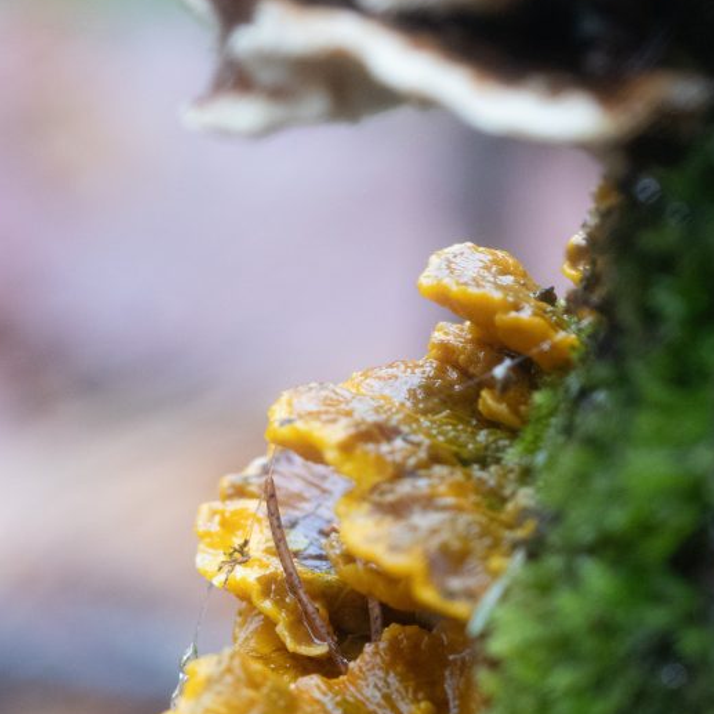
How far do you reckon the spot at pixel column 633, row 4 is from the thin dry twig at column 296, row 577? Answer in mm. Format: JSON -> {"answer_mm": 39}
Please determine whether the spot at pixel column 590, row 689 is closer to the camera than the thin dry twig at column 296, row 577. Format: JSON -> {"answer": true}
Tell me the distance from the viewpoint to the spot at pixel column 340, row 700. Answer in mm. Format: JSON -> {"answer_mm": 110}
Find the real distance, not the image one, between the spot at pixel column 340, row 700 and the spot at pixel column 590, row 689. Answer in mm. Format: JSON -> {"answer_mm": 17}
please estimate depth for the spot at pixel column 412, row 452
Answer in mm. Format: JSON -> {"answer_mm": 109}
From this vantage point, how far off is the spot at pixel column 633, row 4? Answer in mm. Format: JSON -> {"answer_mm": 93}
